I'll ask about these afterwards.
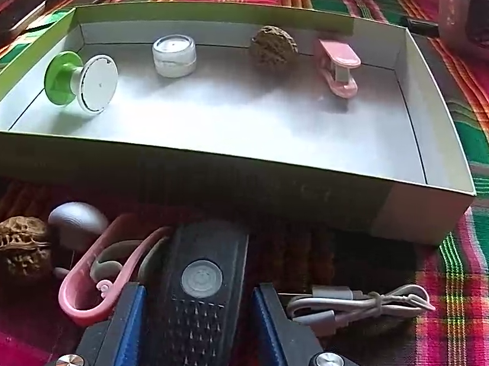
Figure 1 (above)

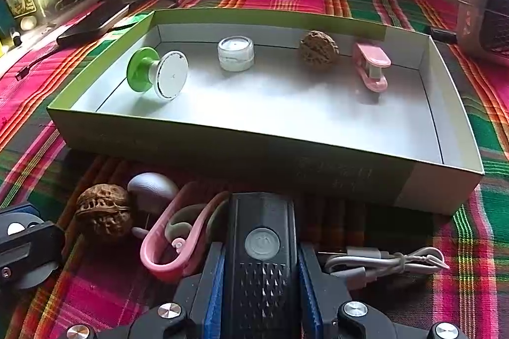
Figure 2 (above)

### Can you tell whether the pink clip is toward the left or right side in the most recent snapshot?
right

